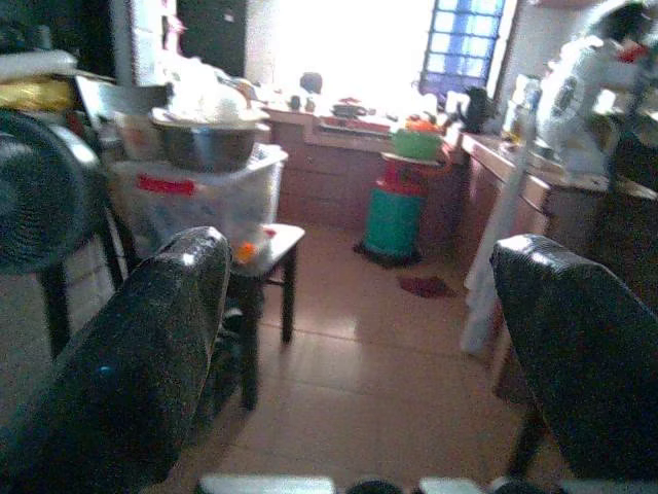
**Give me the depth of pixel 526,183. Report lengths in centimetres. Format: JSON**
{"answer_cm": 121.2}

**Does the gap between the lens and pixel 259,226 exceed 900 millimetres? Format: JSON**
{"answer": true}

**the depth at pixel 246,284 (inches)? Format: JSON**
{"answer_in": 39.7}

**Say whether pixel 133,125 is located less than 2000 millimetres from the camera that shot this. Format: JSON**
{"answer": true}

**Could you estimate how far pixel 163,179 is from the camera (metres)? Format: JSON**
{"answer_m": 0.920}

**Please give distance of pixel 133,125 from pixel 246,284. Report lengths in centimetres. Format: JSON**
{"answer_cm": 48.9}

